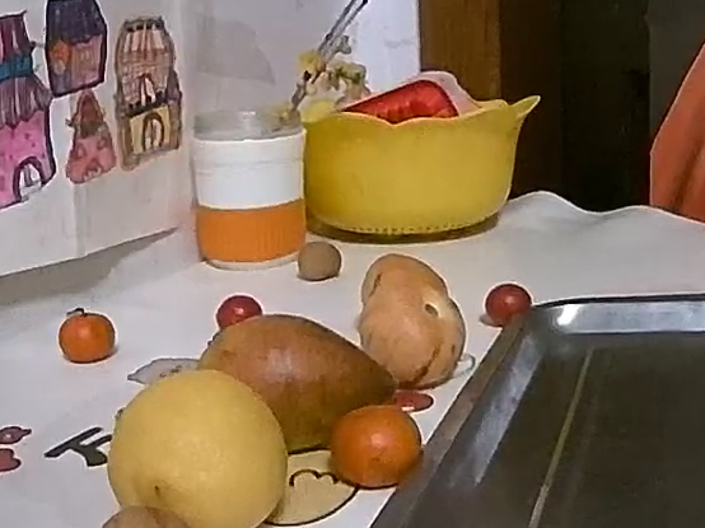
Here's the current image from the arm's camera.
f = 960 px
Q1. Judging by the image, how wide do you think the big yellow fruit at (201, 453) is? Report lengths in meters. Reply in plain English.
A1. Roughly 0.057 metres.

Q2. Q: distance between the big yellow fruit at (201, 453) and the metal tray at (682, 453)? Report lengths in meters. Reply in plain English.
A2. That's roughly 0.182 metres.

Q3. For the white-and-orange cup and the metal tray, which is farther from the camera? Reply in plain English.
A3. The white-and-orange cup lies farther out.

